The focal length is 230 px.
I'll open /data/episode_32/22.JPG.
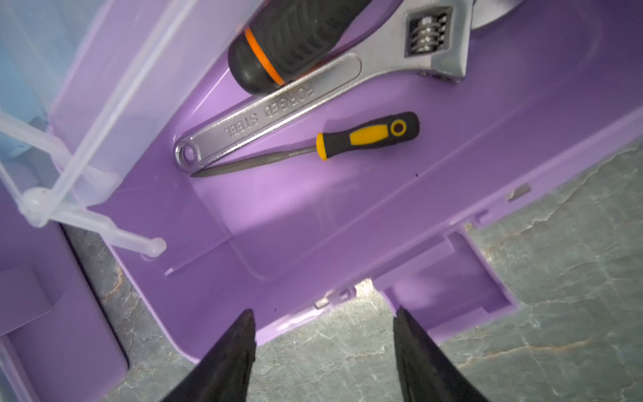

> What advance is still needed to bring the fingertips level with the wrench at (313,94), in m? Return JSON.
{"estimate_m": 0.095}
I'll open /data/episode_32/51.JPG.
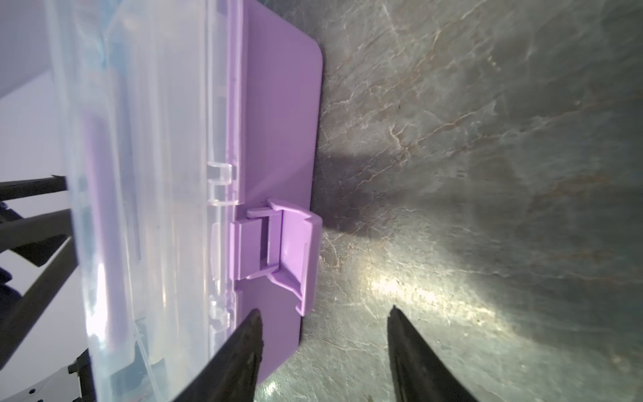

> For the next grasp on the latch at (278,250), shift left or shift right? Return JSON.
{"estimate": "left"}
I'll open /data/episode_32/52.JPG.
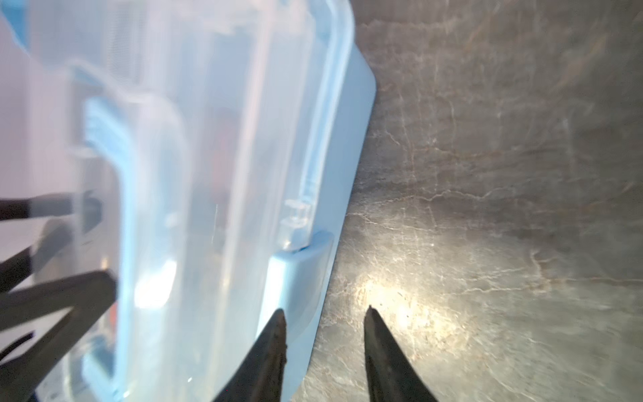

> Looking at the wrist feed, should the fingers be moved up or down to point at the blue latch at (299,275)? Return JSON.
{"estimate": "up"}
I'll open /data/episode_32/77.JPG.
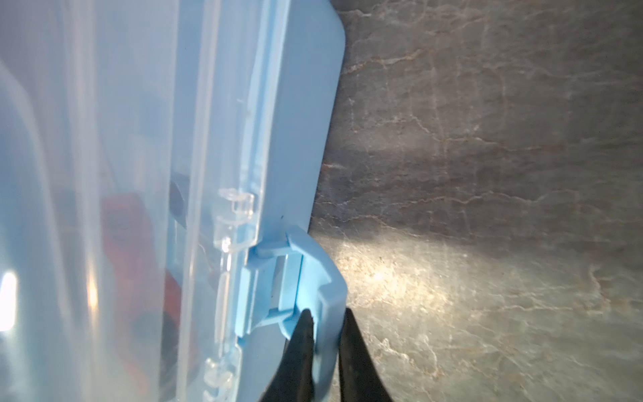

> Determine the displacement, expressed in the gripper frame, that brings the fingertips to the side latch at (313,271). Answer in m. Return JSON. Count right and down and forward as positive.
{"right_m": -0.004, "down_m": -0.022, "forward_m": 0.006}
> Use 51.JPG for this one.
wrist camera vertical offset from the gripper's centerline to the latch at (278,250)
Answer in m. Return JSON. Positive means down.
{"down_m": -0.006}
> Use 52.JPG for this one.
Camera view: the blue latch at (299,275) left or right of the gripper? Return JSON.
{"estimate": "left"}
